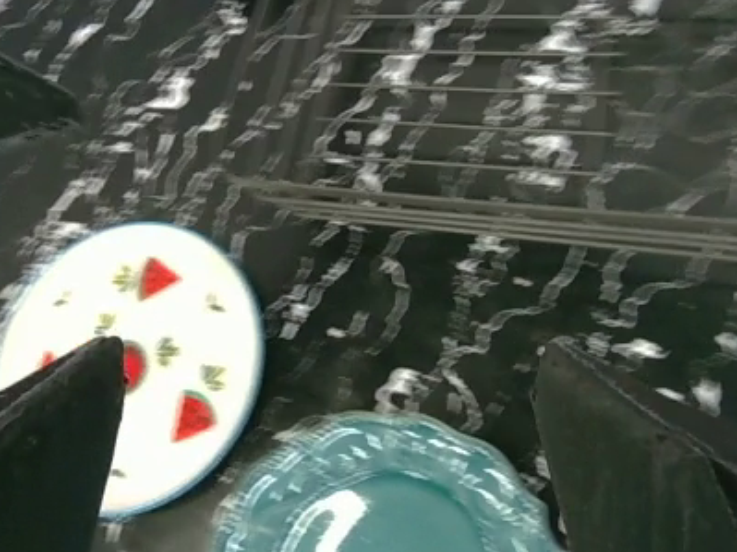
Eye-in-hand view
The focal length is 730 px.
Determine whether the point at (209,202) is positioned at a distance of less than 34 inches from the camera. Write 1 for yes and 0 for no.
1
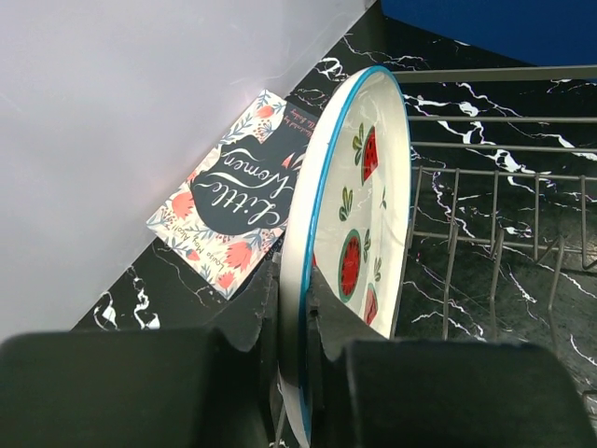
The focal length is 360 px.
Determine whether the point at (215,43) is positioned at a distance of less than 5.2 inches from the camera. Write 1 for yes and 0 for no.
0
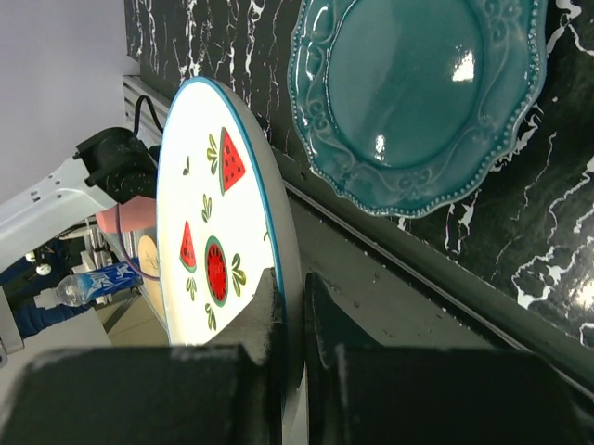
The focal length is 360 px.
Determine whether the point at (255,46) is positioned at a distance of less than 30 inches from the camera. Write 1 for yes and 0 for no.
1
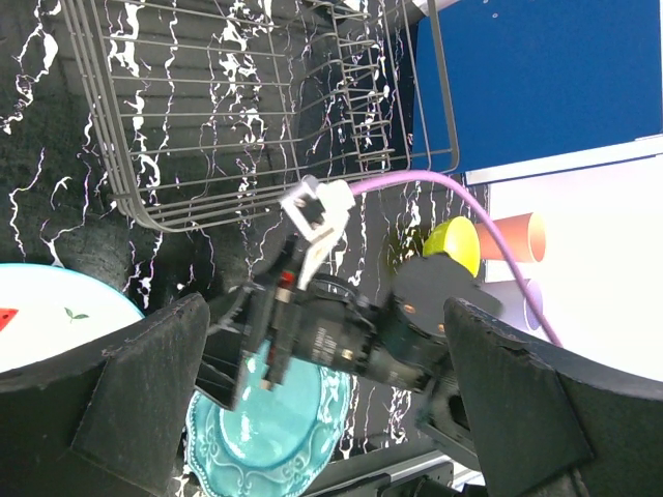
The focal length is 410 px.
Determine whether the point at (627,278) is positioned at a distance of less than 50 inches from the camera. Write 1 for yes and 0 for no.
1
